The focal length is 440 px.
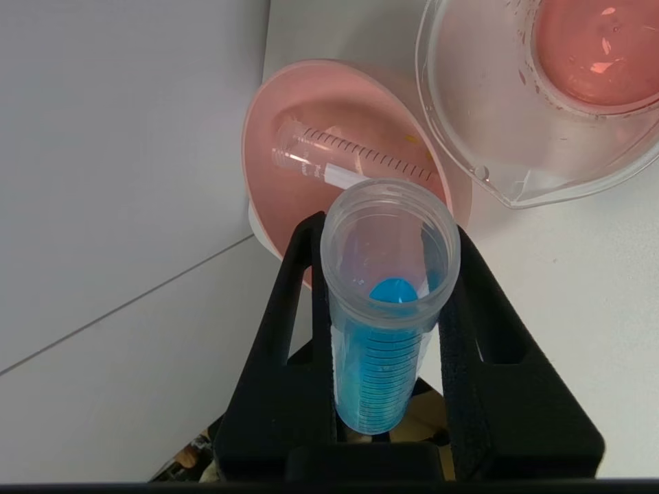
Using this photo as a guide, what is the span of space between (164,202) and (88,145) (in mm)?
85

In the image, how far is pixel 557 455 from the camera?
0.203 ft

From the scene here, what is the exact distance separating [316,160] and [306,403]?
212mm

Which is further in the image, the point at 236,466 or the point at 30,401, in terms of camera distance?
the point at 30,401

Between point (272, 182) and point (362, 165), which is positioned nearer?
point (362, 165)

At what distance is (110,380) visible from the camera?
43.0 centimetres

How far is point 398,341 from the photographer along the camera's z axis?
0.107 m

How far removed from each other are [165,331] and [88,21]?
307 millimetres

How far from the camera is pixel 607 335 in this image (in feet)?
0.845

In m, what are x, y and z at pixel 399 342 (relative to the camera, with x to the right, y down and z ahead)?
(0.017, 0.023, 0.108)

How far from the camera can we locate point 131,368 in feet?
1.460

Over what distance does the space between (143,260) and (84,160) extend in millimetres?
114

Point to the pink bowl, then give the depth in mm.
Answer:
(267, 137), 284 mm

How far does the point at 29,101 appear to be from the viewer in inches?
9.15

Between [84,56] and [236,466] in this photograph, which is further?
[84,56]

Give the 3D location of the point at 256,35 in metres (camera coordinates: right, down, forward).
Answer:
(-0.053, -0.154, 0.322)

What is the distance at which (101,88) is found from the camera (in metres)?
0.258

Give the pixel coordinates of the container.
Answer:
[456, 130]

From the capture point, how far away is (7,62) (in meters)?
0.214
